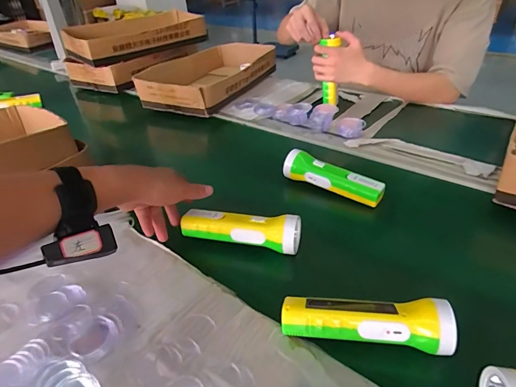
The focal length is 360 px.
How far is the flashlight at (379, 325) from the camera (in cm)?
36.6
